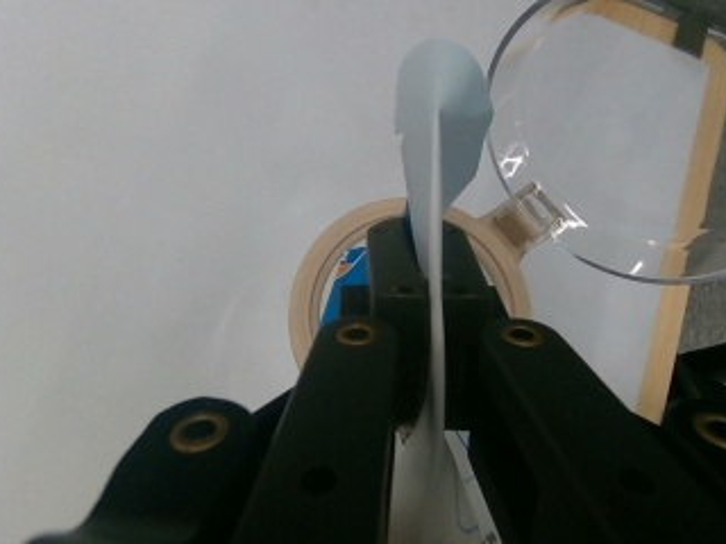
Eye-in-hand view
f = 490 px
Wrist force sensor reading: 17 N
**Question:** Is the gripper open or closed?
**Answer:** The gripper is closed on a thin, pale piece.

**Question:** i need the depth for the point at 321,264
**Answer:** 15.8 cm

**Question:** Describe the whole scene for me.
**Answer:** A black gripper points away from the camera over a pale surface, with a thin, pale blue-grey piece between its fingers. Beyond it is a tan round rim with something blue inside, joined by a clear hinge to a round transparent lid that is open. A light wood-coloured edge and a grey area are visible at the right.

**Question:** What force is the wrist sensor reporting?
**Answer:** 17 N

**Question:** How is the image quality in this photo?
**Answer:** The image is somewhat soft and grainy, with dull lighting and bright glints on the clear plastic.

